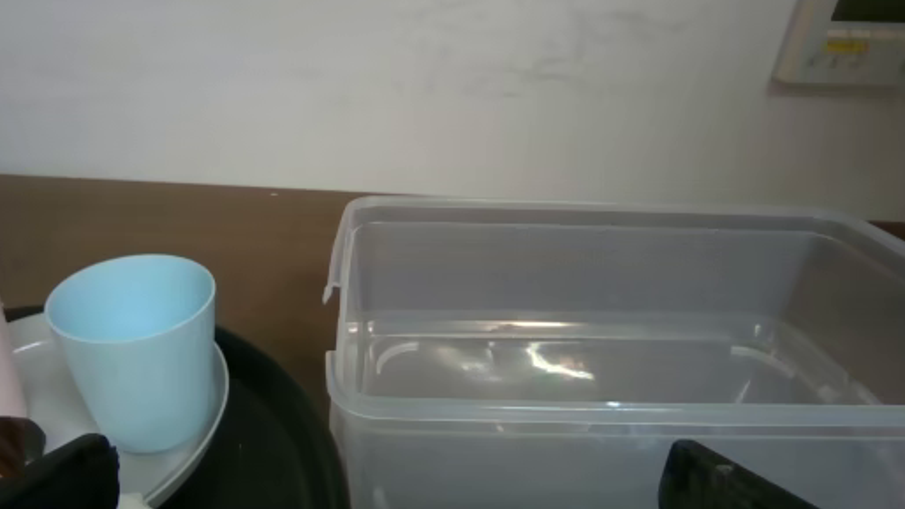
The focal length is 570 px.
the blue cup distance from lens	29.9 cm
object length the blue cup	9.9 cm
the blue cup grip opening	6.4 cm
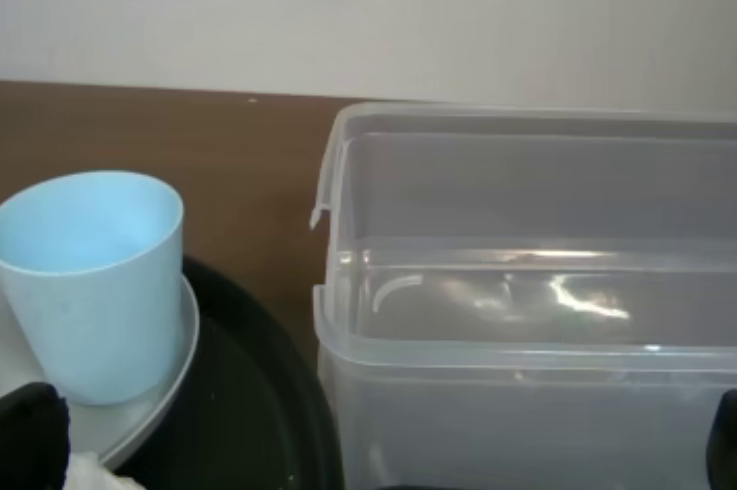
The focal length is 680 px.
the blue cup distance from lens	29.9 cm
